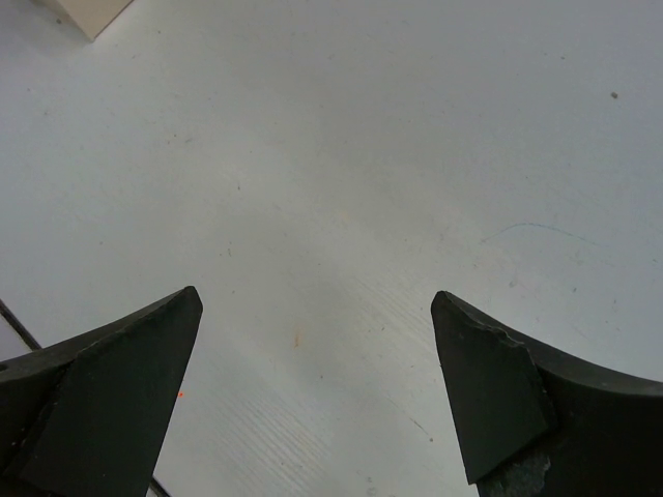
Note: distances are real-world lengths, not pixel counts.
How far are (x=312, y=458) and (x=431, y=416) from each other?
91mm

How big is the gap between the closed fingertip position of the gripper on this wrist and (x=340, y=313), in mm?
168

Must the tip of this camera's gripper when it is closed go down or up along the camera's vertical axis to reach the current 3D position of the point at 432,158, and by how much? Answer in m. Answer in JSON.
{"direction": "up", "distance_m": 0.098}

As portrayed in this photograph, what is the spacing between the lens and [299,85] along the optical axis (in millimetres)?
367

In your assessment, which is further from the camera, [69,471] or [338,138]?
[338,138]

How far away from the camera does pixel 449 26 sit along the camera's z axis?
1.228ft

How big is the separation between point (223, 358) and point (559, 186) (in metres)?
0.303

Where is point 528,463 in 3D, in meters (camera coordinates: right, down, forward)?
(0.039, 0.041, 0.079)

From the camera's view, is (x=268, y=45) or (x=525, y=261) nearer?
(x=525, y=261)

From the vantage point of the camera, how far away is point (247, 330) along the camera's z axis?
0.315m

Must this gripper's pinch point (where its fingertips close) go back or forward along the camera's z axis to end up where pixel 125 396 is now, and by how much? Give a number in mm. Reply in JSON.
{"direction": "back", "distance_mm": 51}

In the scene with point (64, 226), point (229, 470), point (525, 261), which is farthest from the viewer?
point (64, 226)

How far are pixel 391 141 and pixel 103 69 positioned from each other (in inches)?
11.14

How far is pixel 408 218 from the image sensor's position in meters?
0.331

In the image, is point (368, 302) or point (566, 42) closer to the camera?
point (368, 302)

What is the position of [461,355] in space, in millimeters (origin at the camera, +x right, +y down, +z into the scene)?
(38, 30, 119)

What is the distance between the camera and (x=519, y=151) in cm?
34.0

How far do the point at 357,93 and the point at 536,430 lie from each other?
1.104 ft

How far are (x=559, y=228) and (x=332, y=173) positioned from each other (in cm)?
19.0

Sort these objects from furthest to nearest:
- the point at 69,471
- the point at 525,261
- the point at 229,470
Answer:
the point at 525,261 > the point at 229,470 > the point at 69,471

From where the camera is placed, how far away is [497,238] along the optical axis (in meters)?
0.323

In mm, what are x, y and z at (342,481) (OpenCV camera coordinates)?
(7, 161, 285)

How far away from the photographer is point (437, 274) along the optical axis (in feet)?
1.044

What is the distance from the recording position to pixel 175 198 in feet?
1.136

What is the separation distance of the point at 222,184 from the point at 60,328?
174mm

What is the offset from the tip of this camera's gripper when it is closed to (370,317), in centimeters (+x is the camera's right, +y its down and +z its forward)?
(3.6, 3.2, 16.3)

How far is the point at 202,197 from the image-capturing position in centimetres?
34.5
